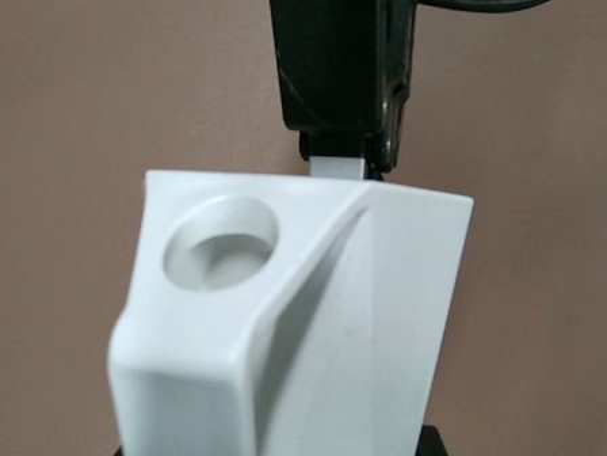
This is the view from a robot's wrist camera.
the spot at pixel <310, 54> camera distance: 16.1 centimetres
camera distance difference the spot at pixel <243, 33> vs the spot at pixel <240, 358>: 50.4 centimetres
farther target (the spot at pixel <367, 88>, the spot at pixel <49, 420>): The spot at pixel <49, 420>
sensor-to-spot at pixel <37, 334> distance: 51.6 centimetres
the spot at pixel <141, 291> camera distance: 8.7 centimetres
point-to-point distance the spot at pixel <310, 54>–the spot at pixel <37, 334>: 47.0 centimetres
